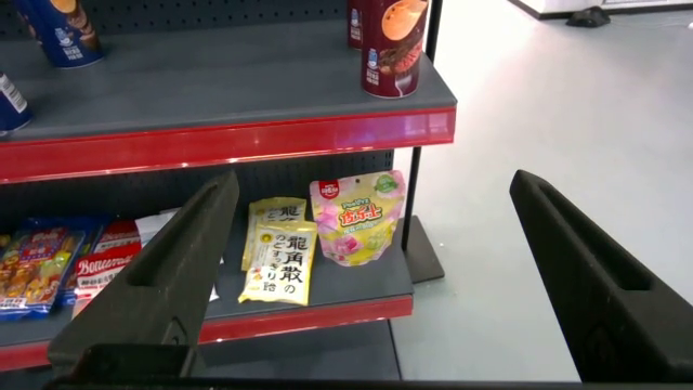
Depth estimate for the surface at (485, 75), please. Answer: 2.317 metres
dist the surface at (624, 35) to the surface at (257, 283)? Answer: 3.405 metres
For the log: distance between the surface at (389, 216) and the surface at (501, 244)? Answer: 0.975 metres
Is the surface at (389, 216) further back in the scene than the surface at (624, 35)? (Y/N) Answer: N
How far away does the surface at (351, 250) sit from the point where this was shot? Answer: 0.728 metres
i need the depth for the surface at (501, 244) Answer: 1.475 metres
